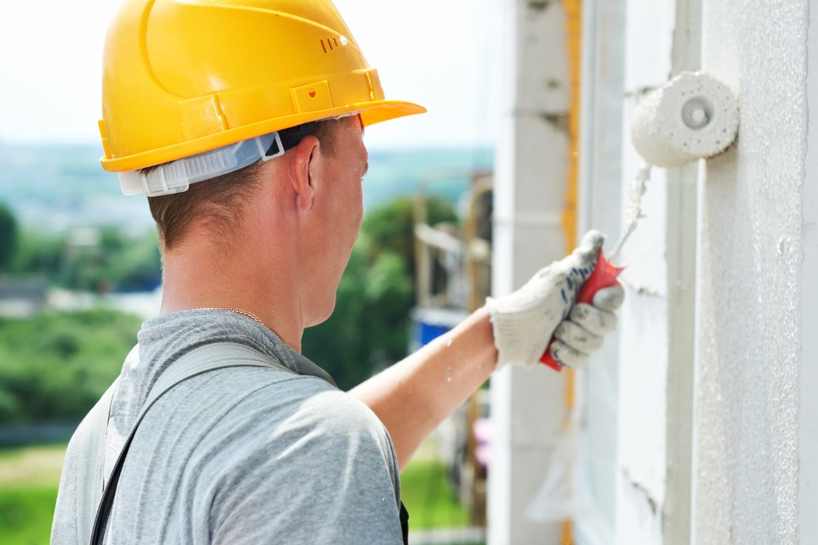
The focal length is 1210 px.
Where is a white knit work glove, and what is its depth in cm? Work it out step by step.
Pixel: (556, 312)
Endpoints: (497, 357), (604, 240)
Span in pixels = sqrt((604 - 497)^2 + (357 - 240)^2) = 159 px
Real span: about 17.5 cm
Depth = focal length * real span / span in pixels = 1210 * 17.5 / 159 = 133.2 cm
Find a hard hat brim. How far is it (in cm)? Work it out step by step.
Pixel: (257, 130)
Endpoints: (102, 164), (424, 107)
Span in pixels = sqrt((424 - 102)^2 + (164 - 107)^2) = 327 px
Real span: about 27.6 cm
Depth = focal length * real span / span in pixels = 1210 * 27.6 / 327 = 102.1 cm
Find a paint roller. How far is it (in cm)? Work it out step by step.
Pixel: (667, 146)
Endpoints: (544, 364), (712, 77)
Span in pixels = sqrt((712 - 544)^2 + (364 - 77)^2) = 333 px
Real span: about 29.6 cm
Depth = focal length * real span / span in pixels = 1210 * 29.6 / 333 = 107.6 cm
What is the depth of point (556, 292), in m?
1.33
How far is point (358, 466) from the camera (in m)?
0.88
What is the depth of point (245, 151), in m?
1.02
